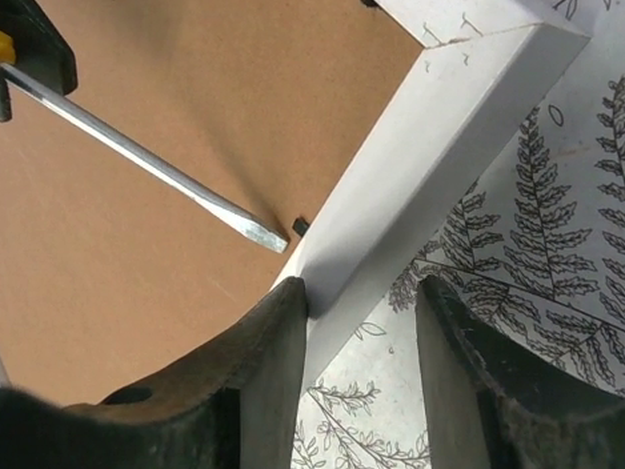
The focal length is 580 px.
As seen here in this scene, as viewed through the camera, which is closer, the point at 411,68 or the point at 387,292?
the point at 411,68

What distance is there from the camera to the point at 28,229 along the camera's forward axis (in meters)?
0.293

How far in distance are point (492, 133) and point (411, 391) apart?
0.261 ft

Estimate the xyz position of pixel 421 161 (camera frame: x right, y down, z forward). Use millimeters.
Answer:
(23, -15, 121)

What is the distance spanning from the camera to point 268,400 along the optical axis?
9.5 centimetres

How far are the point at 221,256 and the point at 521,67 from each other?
111mm

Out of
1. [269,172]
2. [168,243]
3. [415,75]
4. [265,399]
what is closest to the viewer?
[265,399]

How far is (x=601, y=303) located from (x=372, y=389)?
0.076 metres

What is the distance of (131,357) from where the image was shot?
235 mm

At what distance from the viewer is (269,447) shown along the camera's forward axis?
0.098 meters

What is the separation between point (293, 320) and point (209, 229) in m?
0.072

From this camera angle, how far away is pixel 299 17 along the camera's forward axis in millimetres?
146

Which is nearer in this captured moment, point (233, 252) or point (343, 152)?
point (343, 152)

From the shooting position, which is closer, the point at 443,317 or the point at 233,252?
the point at 443,317

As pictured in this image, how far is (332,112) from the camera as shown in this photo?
0.467ft

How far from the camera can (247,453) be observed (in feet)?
0.258

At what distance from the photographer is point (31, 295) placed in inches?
11.89

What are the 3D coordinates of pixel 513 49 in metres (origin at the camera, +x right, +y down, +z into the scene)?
(0.037, -0.034, 0.102)

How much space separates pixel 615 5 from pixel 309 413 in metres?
0.151

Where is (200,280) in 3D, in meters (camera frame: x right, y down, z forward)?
(-0.036, 0.015, 0.194)

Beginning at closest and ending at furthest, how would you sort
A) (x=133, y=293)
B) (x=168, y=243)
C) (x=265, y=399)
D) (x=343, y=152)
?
(x=265, y=399), (x=343, y=152), (x=168, y=243), (x=133, y=293)

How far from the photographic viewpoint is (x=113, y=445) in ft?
0.151

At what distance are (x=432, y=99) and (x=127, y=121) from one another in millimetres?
133
